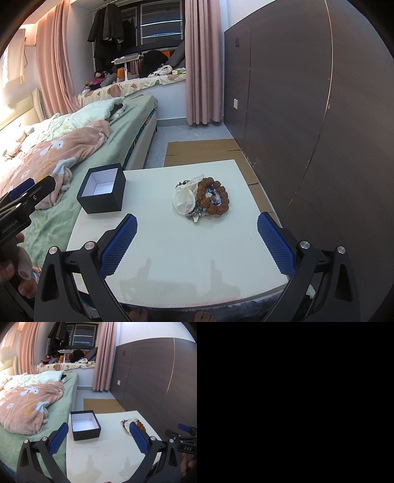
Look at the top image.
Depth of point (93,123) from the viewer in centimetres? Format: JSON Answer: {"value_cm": 66.9}
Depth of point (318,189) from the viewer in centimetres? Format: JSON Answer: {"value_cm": 45.7}
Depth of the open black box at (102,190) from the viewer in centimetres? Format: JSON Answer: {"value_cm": 37.0}
